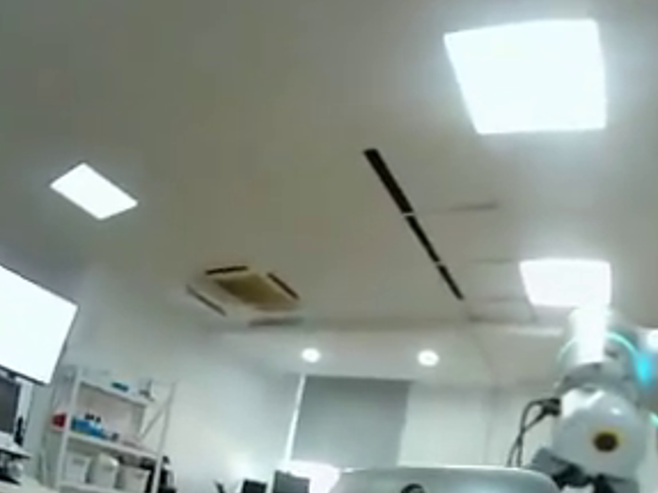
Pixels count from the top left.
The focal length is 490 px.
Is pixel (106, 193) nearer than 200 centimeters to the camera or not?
no

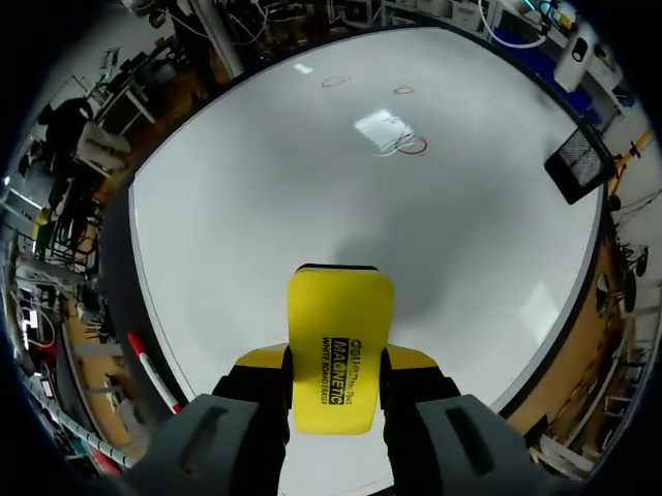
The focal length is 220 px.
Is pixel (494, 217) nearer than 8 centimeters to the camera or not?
no

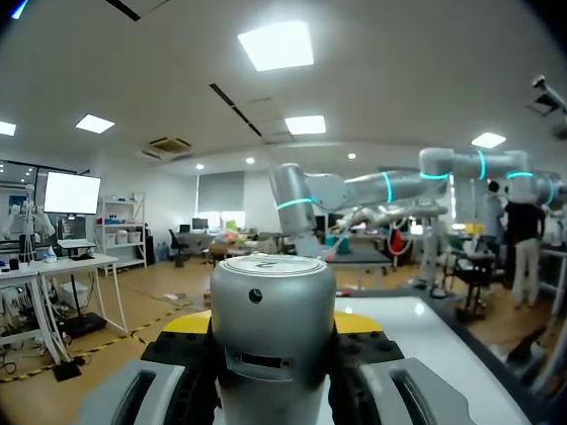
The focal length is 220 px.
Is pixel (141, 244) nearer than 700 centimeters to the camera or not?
yes

